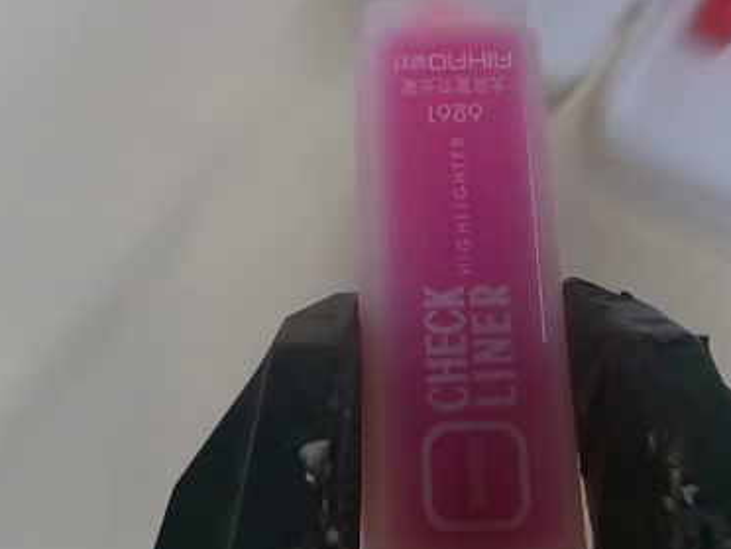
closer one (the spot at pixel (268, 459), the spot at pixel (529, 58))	the spot at pixel (268, 459)
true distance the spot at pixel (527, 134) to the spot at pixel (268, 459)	6 cm
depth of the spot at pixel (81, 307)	19 cm
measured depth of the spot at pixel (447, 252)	9 cm
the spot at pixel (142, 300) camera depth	19 cm
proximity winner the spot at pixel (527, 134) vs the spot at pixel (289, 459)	the spot at pixel (289, 459)
